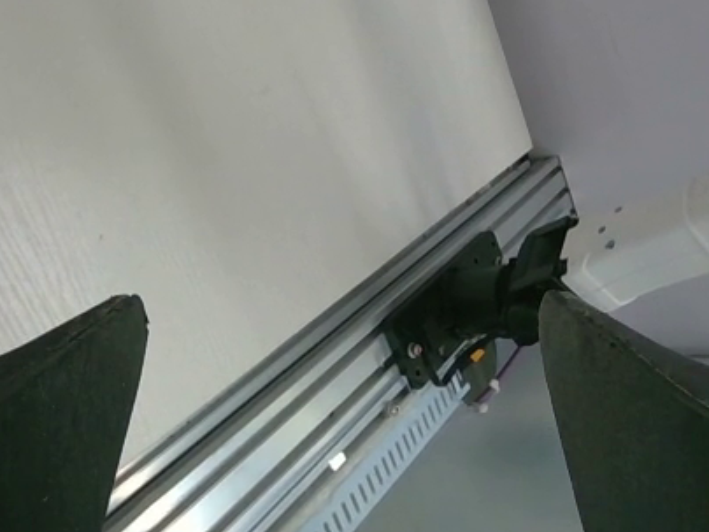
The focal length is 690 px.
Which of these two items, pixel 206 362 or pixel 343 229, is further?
pixel 343 229

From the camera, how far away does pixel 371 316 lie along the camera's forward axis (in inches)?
22.77

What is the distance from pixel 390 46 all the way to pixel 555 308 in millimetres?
534

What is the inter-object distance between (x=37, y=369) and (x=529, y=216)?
75.0 centimetres

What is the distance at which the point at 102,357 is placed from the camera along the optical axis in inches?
4.85

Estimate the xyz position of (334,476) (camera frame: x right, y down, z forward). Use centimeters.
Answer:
(-1.6, 15.9, 53.0)

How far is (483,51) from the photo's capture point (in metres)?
0.760

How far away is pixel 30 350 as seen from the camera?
0.107 metres

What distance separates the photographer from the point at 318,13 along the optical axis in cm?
55.7

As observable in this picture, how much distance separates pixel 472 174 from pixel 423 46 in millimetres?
142

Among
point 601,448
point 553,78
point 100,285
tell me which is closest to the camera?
point 601,448

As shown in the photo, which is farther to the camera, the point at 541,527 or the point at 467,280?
the point at 541,527

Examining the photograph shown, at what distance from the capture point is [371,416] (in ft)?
1.862

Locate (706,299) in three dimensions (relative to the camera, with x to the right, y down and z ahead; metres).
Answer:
(0.440, 0.041, 0.869)

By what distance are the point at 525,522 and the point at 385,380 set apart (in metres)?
0.266

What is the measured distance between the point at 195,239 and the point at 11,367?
35.8 centimetres

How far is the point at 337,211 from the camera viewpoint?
0.558m

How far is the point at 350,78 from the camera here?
582 millimetres

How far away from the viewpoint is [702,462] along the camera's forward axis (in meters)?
0.083

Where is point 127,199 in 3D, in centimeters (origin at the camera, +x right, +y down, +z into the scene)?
(-13.9, -4.1, 41.5)

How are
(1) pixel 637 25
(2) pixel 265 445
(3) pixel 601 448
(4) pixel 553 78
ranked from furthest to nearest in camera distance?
(4) pixel 553 78 → (1) pixel 637 25 → (2) pixel 265 445 → (3) pixel 601 448

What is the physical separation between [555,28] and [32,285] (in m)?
0.659

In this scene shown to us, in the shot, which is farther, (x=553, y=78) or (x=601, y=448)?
(x=553, y=78)
